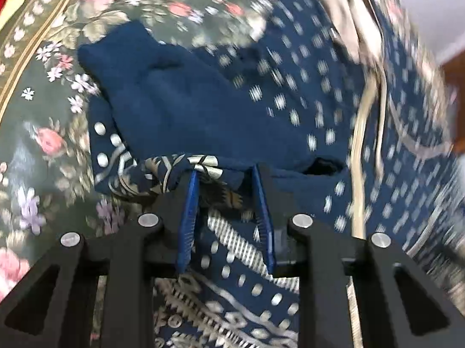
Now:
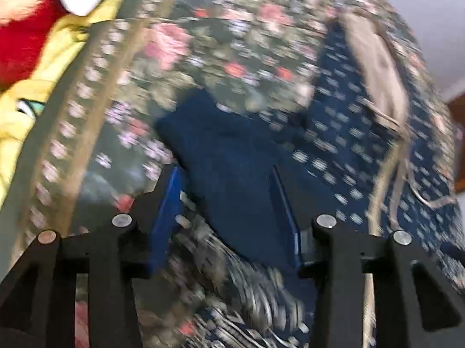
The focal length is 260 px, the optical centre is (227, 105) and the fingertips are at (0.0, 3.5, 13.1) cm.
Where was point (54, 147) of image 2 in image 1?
out of view
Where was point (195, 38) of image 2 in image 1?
out of view
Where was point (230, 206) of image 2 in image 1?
[163, 141]
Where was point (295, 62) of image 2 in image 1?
out of view
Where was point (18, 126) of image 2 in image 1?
out of view
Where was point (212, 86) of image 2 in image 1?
[151, 23]
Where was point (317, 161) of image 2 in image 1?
[276, 98]
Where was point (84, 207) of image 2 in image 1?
[4, 139]
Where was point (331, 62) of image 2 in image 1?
out of view
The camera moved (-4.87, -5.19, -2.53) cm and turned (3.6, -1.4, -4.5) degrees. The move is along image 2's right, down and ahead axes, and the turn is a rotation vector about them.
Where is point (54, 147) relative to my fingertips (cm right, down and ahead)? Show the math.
In image 1: out of view, so can't triangulate
Depth ≈ 16.3 cm
Right of the camera ≈ -13.0 cm
Down from the camera ≈ 3.2 cm
From the fingertips = (right, down, depth) − fingertips = (-13.0, 3.2, 16.3) − (0.0, 3.5, 13.1) = (-13.0, -0.3, 3.2) cm
Is that point where the fingertips would close? no
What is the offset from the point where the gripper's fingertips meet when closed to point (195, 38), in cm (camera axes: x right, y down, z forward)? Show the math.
In image 1: out of view, so can't triangulate
Depth ≈ 28.3 cm
Right of the camera ≈ -3.7 cm
Down from the camera ≈ -7.5 cm
From the fingertips = (right, down, depth) − fingertips = (-3.7, -7.5, 28.3) − (0.0, 3.5, 13.1) = (-3.7, -11.0, 15.2) cm
Is that point where the fingertips would close? no
